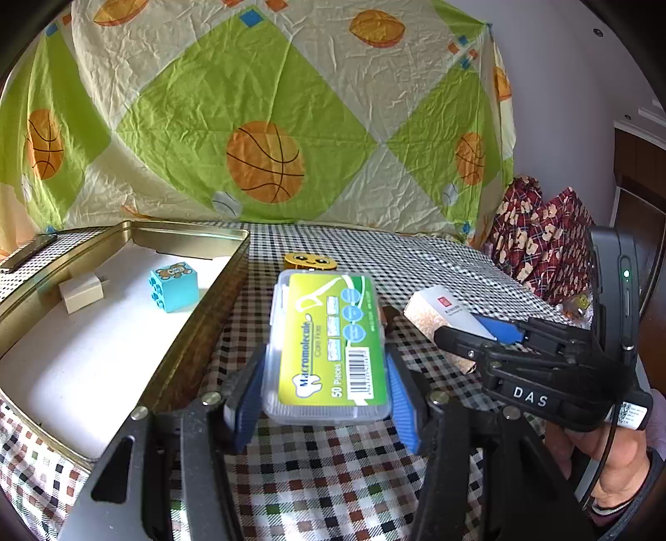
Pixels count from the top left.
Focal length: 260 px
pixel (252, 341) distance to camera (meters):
0.20
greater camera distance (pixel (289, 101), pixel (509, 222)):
pixel (509, 222)
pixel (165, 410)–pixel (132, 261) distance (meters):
0.25
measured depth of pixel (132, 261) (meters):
0.26
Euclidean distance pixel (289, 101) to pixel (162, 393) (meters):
0.48
